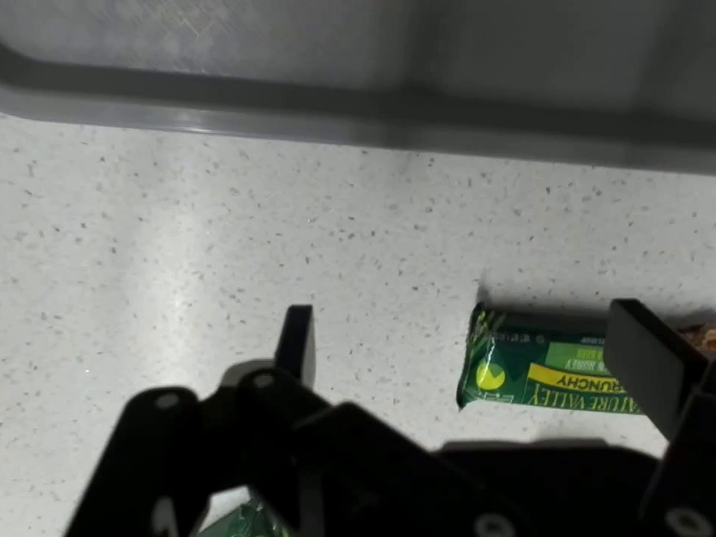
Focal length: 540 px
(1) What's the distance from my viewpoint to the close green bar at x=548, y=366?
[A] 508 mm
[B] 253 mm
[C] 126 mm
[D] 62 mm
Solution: B
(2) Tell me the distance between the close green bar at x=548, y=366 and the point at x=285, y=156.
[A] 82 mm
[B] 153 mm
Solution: B
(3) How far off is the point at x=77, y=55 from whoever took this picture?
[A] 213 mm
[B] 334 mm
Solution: A
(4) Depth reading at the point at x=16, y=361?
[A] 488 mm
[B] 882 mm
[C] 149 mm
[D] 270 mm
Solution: D
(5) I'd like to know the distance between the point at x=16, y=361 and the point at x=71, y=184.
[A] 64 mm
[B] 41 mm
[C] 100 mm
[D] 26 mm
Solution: C
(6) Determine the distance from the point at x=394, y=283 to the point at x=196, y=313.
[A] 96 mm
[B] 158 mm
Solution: A
